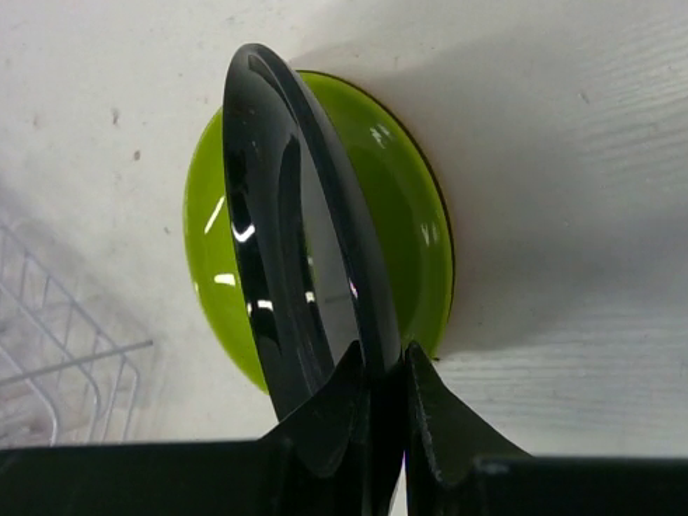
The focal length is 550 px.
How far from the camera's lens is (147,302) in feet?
1.17

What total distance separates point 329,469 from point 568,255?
0.15 m

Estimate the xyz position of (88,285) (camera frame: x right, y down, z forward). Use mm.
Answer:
(-176, 19, 397)

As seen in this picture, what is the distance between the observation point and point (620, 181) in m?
0.18

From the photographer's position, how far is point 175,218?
32.3 centimetres

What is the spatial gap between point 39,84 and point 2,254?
15.8 centimetres

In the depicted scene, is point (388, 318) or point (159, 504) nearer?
point (159, 504)

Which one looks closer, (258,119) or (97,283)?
(258,119)

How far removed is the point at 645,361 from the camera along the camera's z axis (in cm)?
18.5

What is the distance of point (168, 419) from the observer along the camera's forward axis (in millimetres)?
374

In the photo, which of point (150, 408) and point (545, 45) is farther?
point (150, 408)

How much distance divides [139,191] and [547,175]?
243 millimetres

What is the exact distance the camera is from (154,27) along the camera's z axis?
30.0 cm

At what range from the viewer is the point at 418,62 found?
0.21 m

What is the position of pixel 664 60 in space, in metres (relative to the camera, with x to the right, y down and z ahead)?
(0.100, -0.062, 0.164)

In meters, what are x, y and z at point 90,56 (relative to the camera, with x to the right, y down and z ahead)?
(-0.149, -0.118, 0.339)

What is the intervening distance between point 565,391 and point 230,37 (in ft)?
0.72

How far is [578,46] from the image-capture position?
0.18 meters

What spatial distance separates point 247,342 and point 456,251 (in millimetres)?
108

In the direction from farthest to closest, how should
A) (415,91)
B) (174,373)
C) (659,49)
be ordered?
(174,373), (415,91), (659,49)

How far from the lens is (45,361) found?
0.46 meters

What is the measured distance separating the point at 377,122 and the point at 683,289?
120 millimetres

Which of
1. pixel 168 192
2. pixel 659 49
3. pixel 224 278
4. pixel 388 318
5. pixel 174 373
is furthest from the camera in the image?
pixel 174 373
